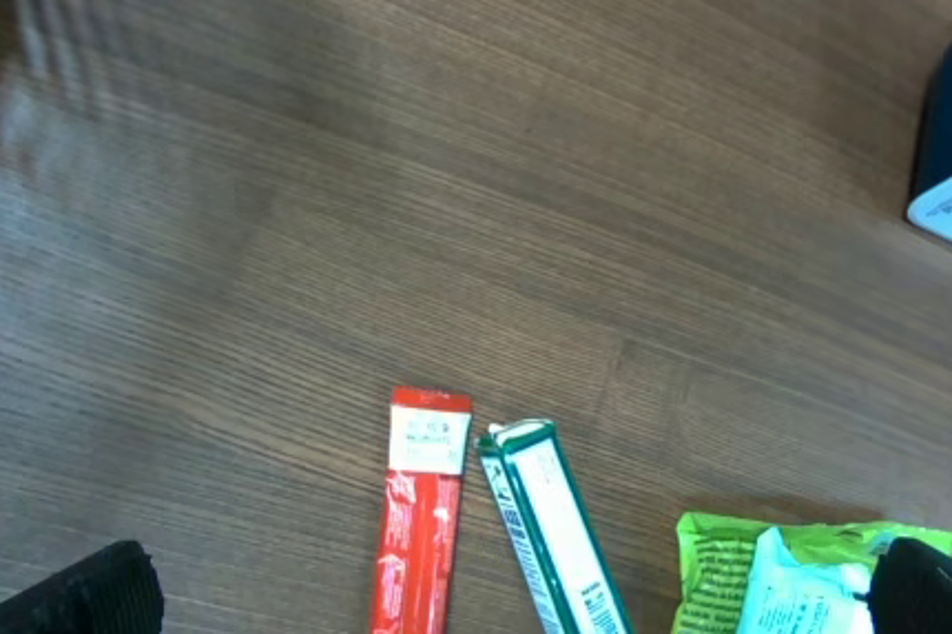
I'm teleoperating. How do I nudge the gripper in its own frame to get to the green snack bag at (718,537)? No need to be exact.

Right: 9 centimeters / down: 14 centimeters / forward: 17 centimeters

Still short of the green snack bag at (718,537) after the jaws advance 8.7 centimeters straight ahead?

Yes

